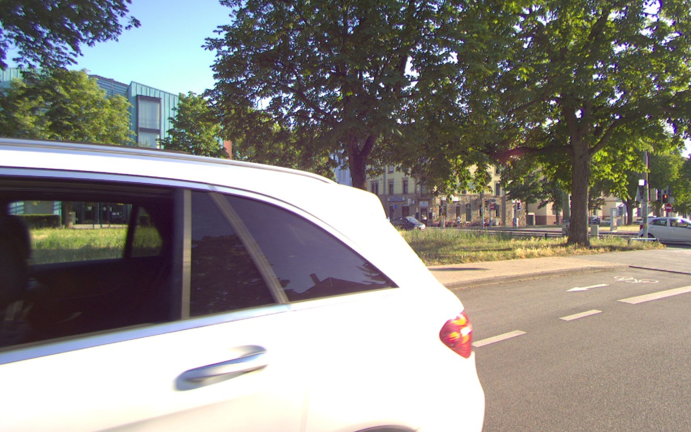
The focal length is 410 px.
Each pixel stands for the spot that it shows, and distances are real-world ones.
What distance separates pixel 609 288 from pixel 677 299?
3.15ft

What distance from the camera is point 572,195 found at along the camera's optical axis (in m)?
15.6

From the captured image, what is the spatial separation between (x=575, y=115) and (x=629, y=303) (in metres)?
10.5

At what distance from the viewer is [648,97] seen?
1358cm

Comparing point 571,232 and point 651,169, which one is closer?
point 571,232

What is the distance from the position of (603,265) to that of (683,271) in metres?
1.57

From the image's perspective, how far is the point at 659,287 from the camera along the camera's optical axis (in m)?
7.81

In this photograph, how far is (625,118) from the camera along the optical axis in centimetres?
1497

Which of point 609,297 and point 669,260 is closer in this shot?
point 609,297

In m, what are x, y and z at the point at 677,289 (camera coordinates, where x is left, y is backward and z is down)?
(-5.91, -7.62, 1.26)

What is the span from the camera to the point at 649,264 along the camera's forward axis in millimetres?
11039

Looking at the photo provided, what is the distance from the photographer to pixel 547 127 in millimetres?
18338

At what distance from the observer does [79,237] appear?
214cm

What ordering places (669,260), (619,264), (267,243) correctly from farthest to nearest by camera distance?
(669,260)
(619,264)
(267,243)

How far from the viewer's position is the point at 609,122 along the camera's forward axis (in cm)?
1525

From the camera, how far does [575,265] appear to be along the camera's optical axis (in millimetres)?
10462

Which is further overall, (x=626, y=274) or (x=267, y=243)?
(x=626, y=274)

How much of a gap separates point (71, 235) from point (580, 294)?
24.3ft

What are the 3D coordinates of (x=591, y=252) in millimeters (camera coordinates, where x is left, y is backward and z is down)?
(-7693, -13269, 1099)

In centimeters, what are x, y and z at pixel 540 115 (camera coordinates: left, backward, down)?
(-813, -1749, -405)

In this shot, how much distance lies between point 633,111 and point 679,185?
6817 cm

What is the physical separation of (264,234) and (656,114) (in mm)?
17352

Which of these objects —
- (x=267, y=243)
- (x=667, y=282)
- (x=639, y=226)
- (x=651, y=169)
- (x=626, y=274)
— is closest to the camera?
(x=267, y=243)
